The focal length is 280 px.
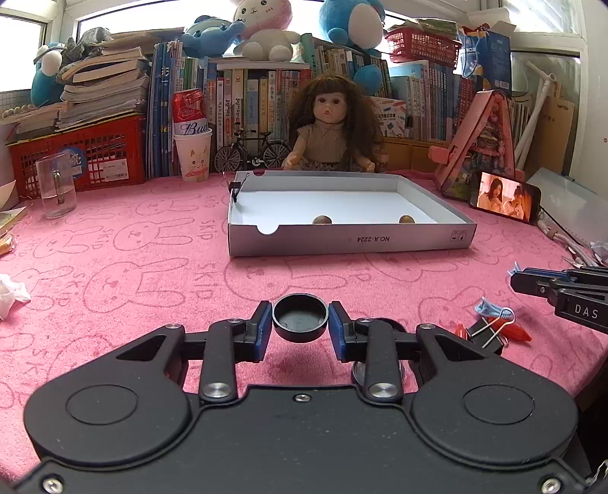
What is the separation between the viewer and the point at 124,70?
405 mm

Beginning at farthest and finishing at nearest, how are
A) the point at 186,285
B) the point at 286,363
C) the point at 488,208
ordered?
the point at 488,208, the point at 186,285, the point at 286,363

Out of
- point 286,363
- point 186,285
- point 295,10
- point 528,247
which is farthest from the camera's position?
point 295,10

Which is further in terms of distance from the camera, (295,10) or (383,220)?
(295,10)

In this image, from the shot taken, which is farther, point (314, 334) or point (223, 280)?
point (223, 280)

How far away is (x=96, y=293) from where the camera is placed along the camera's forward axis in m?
0.205

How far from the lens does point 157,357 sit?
0.226 ft

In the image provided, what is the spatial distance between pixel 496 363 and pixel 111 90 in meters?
0.658

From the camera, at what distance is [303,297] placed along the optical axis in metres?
0.168

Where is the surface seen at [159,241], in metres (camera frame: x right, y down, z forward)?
(-0.165, 0.003, 0.298)

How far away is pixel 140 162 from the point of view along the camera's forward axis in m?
0.511

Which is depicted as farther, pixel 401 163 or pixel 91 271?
pixel 401 163

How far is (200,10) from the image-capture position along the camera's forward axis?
56.6 cm

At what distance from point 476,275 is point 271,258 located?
8.96 inches

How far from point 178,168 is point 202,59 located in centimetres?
24.9

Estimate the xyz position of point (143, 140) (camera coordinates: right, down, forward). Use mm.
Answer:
(-340, -211, 513)

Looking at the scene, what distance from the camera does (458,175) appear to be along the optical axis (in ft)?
1.676

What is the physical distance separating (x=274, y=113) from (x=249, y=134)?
7.5 centimetres

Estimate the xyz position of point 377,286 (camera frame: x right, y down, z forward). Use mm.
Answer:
(68, 43, 247)

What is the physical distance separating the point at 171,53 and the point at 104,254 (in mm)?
440

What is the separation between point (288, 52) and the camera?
54.8 cm

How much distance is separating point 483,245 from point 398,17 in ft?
2.545

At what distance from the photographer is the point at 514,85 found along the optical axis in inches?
27.84
